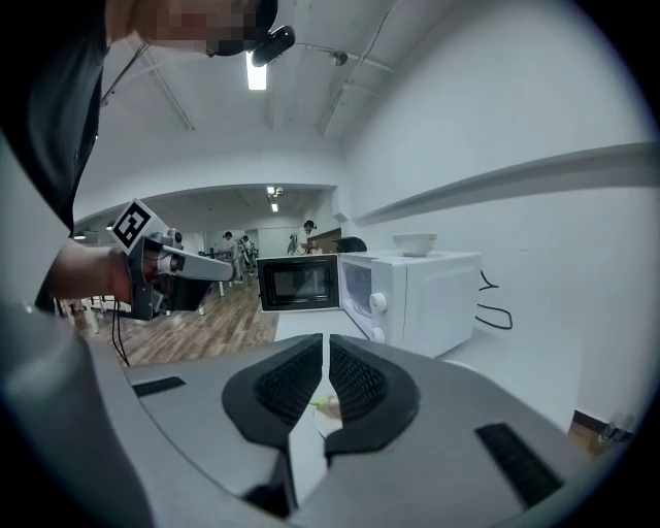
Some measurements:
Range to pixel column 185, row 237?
about 4112 millimeters
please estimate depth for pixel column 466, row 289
about 295 millimeters
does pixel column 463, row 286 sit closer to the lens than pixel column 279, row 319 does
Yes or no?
yes
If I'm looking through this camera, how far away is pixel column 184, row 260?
about 161 millimeters
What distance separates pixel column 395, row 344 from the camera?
about 264 millimeters
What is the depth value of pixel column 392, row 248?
about 1954 millimeters
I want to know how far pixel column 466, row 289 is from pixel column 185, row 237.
about 6379 millimeters
